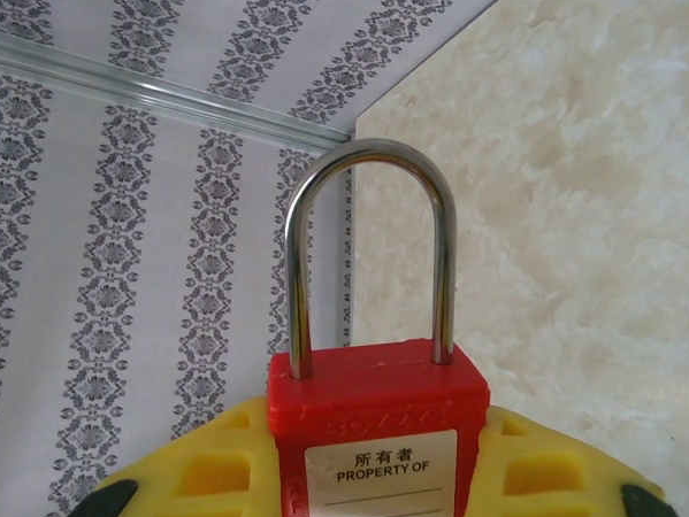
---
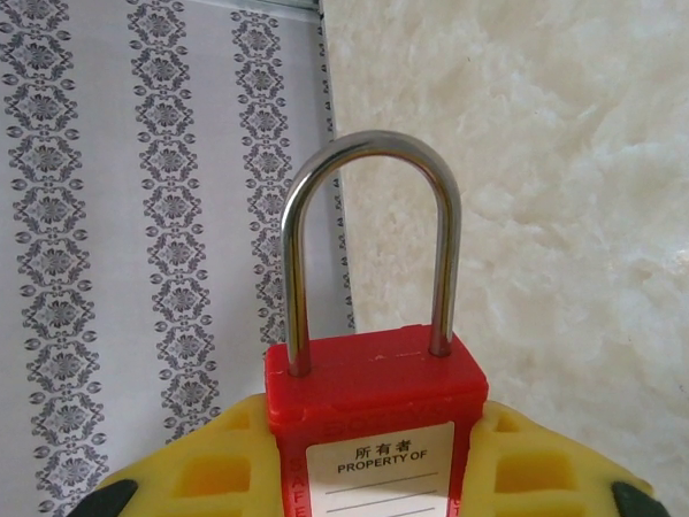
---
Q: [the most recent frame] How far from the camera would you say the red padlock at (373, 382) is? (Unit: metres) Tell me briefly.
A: 0.077 m from the camera.
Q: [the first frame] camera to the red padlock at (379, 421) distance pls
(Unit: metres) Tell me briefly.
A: Roughly 0.074 m from the viewpoint.
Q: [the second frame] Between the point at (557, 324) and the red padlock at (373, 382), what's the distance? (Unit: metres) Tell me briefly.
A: The distance is about 0.288 m.
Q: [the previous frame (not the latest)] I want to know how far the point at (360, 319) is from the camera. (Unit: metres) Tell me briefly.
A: Close to 0.672 m.
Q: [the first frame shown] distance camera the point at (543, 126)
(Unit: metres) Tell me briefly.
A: The camera is 0.428 m from the point at (543, 126).
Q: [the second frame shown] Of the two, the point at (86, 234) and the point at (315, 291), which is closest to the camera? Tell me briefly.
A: The point at (86, 234), I think.
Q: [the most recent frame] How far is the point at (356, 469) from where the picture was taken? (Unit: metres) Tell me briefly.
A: The point at (356, 469) sits about 0.067 m away.
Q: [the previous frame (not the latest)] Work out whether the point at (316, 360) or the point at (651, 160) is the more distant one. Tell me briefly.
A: The point at (651, 160) is further.
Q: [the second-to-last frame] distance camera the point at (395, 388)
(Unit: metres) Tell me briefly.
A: Around 0.074 m.
